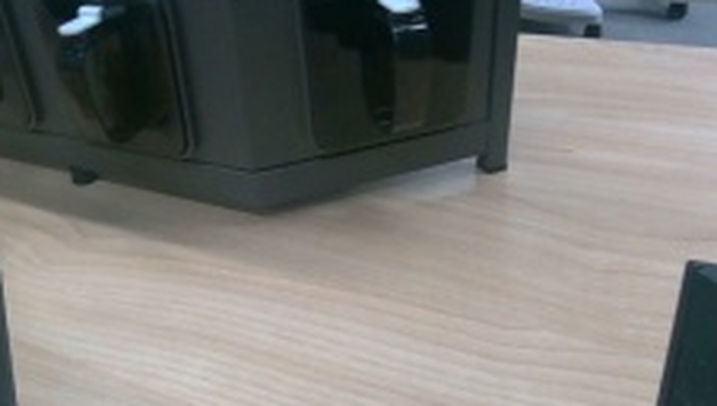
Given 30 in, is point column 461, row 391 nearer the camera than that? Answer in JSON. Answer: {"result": true}
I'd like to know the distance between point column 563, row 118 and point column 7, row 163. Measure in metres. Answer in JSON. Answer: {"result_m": 0.361}
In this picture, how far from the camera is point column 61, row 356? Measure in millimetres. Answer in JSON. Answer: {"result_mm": 275}
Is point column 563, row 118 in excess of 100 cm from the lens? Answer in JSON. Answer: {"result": false}
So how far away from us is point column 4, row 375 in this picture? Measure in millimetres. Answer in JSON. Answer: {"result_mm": 85}
